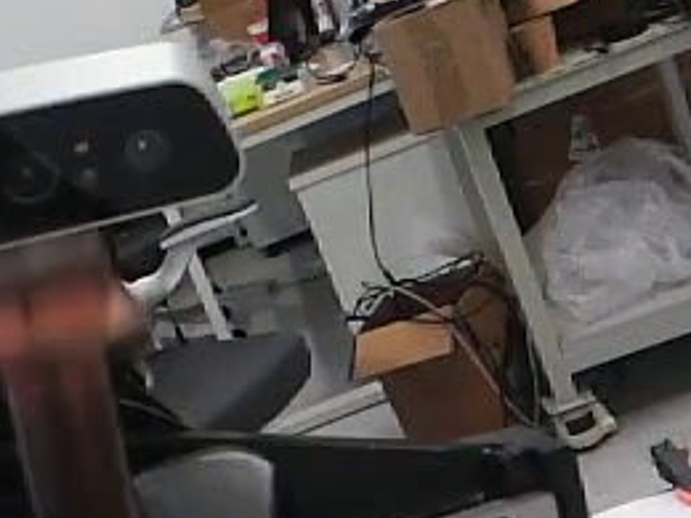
Q: Order the point at x=397, y=272 and the point at x=155, y=14 by distance to the camera: which is closest?
A: point at x=397, y=272
Q: Which one is farther, camera-wise: the point at x=426, y=216 or the point at x=607, y=51?
A: point at x=426, y=216
Q: Q: distance between the point at x=426, y=216 and the point at x=554, y=397, in feet? Just the number.
A: 1.6
